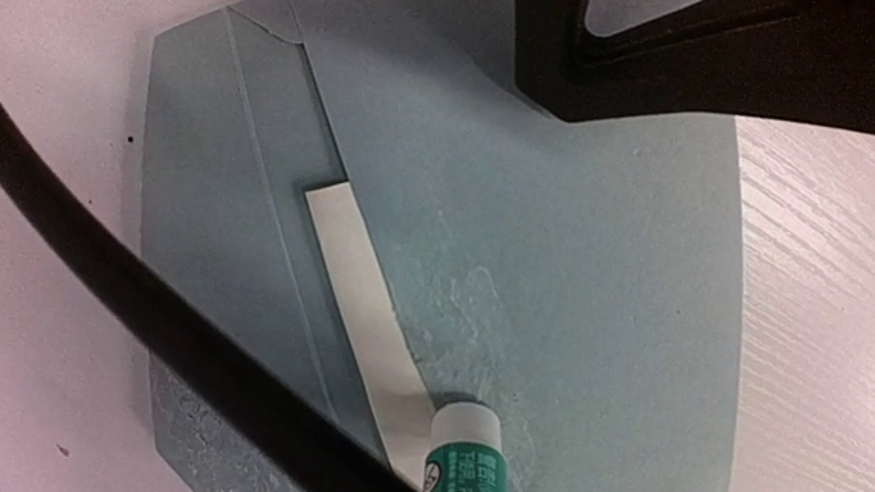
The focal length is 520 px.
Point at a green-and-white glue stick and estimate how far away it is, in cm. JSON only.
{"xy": [464, 463], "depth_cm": 10.9}
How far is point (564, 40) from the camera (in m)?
0.079
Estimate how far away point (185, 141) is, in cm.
11.2
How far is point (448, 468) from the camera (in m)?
0.108
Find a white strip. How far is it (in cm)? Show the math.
Position in the image: (399, 401)
Endpoints: (351, 343), (399, 327)
Span in the image = sqrt((399 - 351)**2 + (343 - 327)**2) = 51 px
True span ~ 1.3 cm
Depth = focal length * true span / span in the image = 520 * 1.3 / 51 = 13.3 cm
